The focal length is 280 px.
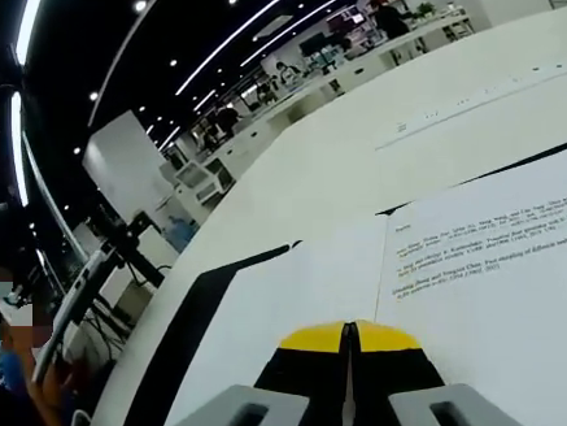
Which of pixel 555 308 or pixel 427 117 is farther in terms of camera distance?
pixel 427 117

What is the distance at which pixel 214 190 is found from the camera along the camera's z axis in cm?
309.2

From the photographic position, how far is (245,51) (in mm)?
5382

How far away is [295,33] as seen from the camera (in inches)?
213.57

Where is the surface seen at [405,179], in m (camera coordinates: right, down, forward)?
(0.105, -0.029, 0.219)

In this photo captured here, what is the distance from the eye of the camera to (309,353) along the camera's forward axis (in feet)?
0.271

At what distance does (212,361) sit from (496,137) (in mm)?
307

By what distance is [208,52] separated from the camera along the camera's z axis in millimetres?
4656

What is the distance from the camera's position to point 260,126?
253.6 centimetres

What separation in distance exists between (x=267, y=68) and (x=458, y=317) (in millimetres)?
6414

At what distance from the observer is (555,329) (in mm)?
55

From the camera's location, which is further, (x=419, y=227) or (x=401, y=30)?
(x=401, y=30)

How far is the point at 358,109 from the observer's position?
21.56 inches

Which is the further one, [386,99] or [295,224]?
[386,99]

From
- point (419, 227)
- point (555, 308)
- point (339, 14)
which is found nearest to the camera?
point (555, 308)

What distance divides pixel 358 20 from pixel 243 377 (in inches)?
204.29

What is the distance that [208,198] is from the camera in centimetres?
315.4

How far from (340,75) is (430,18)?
321.2 centimetres

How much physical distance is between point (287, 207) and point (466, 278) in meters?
0.267

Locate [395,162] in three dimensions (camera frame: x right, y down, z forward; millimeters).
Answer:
(111, -51, 256)

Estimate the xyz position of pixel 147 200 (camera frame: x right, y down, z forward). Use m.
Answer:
(-2.269, -0.181, 4.122)

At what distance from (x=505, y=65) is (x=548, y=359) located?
42.1 cm

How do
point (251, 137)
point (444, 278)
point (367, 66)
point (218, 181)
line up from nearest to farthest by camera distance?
1. point (444, 278)
2. point (367, 66)
3. point (251, 137)
4. point (218, 181)
